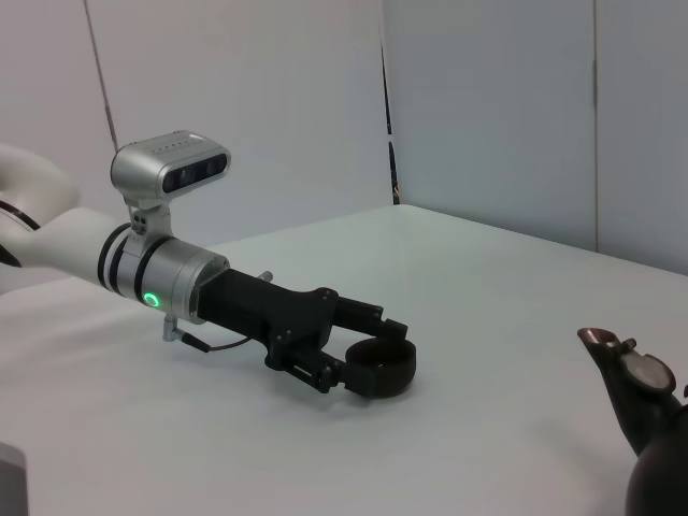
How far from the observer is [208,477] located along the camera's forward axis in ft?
1.290

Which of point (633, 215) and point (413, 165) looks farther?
point (413, 165)

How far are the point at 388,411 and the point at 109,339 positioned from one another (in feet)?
1.030

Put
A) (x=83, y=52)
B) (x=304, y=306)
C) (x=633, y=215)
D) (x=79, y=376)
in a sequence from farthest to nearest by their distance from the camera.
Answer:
(x=83, y=52) → (x=633, y=215) → (x=79, y=376) → (x=304, y=306)

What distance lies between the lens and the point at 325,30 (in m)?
0.922

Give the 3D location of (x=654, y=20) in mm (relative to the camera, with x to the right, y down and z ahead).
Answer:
(275, -217, 596)

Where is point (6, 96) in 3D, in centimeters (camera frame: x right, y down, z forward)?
(-39.7, -18.9, 75.8)

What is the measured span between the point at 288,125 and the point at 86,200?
290 millimetres

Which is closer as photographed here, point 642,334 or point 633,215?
point 642,334

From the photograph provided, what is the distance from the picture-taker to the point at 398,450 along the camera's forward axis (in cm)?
39.8

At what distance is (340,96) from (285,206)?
0.596ft

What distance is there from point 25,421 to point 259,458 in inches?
7.80

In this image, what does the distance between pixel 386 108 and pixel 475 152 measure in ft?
0.655

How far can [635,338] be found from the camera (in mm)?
514

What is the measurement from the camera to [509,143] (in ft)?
2.634

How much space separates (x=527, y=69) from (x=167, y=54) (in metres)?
0.443

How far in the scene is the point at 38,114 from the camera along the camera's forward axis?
0.779m

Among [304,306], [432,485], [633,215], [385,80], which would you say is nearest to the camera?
[432,485]

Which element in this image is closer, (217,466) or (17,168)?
(217,466)

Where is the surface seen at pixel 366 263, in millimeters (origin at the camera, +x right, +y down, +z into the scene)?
(17, 5, 769)

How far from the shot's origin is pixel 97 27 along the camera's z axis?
78.6 cm

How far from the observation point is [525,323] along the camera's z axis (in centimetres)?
56.0

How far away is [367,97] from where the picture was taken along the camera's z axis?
979 millimetres
